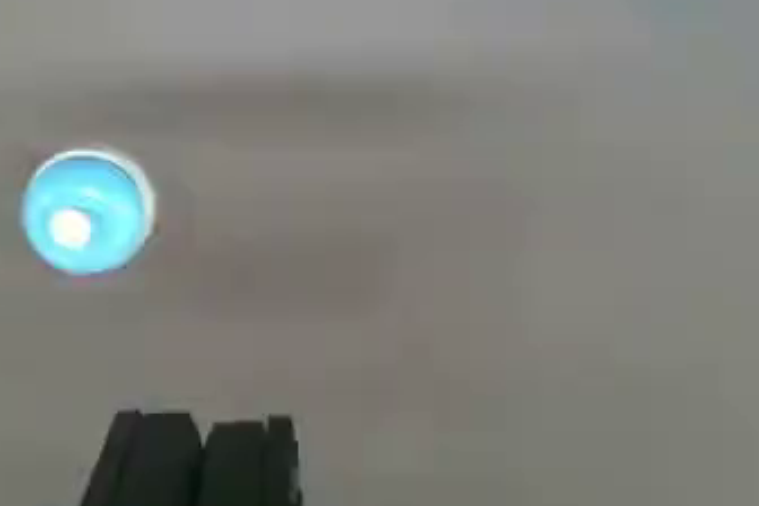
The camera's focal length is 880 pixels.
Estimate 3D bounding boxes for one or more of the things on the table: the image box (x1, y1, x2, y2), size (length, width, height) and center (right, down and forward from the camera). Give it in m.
1. blue bottle cap: [23, 149, 156, 276], [0.060, 0.055, 0.040], [-0.138, -0.022, 0.411] m

